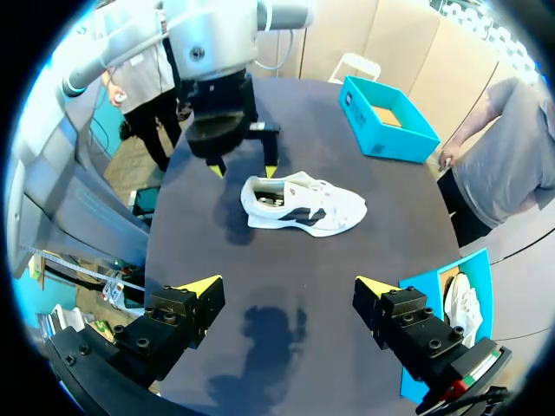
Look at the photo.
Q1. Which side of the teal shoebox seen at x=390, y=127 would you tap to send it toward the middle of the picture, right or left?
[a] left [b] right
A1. b

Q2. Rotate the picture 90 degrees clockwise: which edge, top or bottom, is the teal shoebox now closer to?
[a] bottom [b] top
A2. a

